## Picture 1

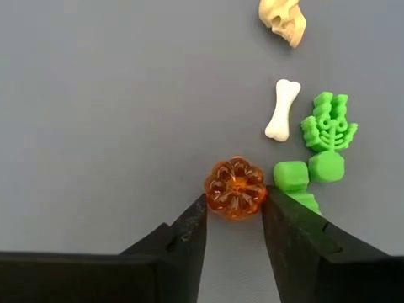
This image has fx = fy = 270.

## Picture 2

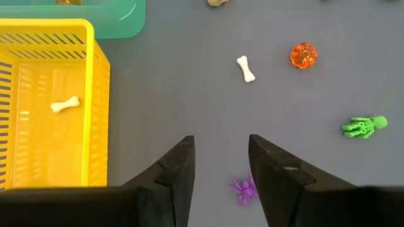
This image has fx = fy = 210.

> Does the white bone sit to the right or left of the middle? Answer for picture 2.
left
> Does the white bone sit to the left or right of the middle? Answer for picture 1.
right
